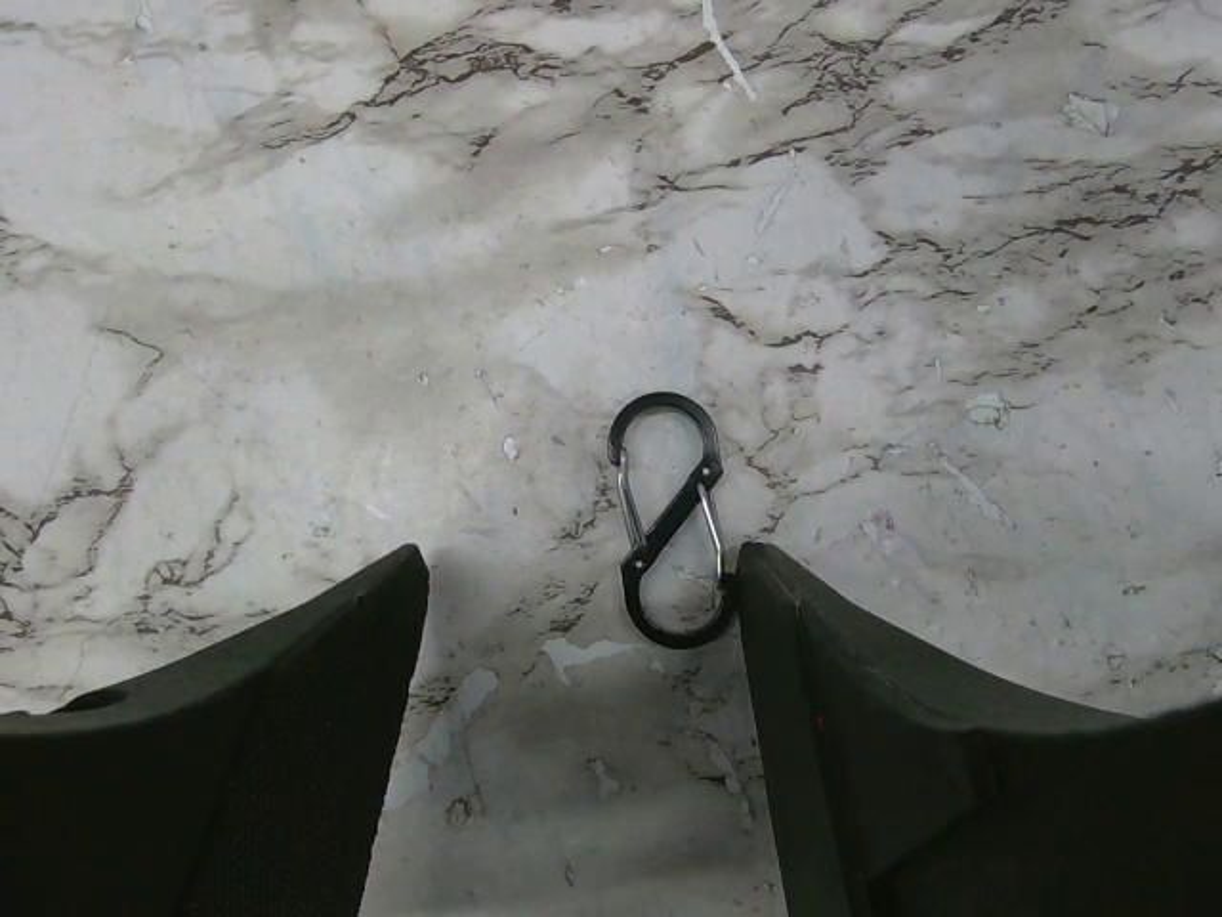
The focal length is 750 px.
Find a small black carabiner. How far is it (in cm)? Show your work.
Pixel: (694, 495)
Edge pixels: (658, 392), (685, 648)
Apparent span = √((685 − 658)² + (648 − 392)²) = 257 px
Actual span ≈ 5.3 cm
Distance from the camera = focal length × actual span / apparent span = 750 × 5.3 / 257 = 15.5 cm
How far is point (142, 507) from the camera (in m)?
0.158
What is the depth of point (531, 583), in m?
0.154
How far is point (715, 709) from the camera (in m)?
0.151
